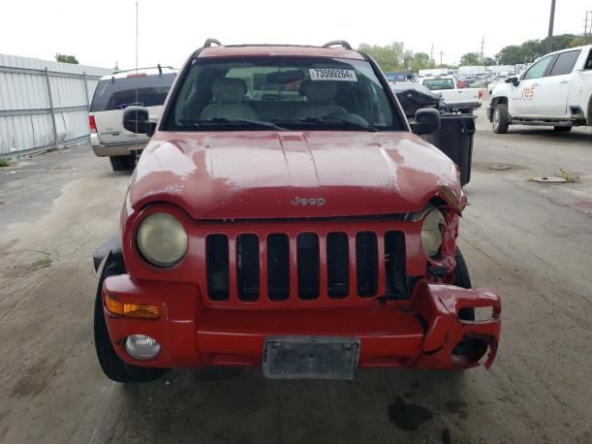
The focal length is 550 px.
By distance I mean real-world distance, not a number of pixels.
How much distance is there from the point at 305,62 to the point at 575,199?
16.7 ft

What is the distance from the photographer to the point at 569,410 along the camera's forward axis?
9.07 ft

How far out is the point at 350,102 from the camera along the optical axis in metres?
3.79

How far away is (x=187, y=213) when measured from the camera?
235 centimetres

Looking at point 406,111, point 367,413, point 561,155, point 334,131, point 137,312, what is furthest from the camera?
point 406,111

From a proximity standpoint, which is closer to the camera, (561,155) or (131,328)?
(131,328)

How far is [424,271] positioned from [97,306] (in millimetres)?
1616

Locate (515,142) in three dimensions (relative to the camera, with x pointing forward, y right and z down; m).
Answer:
(13.65, 5.42, -1.95)

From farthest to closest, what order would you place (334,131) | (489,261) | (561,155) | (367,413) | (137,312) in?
(561,155) → (489,261) → (334,131) → (367,413) → (137,312)

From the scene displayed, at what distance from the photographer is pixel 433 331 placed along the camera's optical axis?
2253mm

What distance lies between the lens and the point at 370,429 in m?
2.64

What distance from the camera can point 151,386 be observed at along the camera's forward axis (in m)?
3.03

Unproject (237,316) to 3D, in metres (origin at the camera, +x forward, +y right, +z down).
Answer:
(2.35, -0.25, 0.40)

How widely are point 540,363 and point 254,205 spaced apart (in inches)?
80.6

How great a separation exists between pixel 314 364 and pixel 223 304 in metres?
0.46

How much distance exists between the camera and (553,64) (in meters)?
12.9

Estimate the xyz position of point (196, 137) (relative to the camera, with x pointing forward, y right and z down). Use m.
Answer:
(3.15, -0.57, -0.48)

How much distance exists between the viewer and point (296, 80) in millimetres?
3795

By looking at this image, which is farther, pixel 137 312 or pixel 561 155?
pixel 561 155

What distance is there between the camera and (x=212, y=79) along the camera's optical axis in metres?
3.79

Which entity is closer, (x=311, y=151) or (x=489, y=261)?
(x=311, y=151)

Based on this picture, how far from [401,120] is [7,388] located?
284 centimetres

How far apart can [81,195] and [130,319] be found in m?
6.91
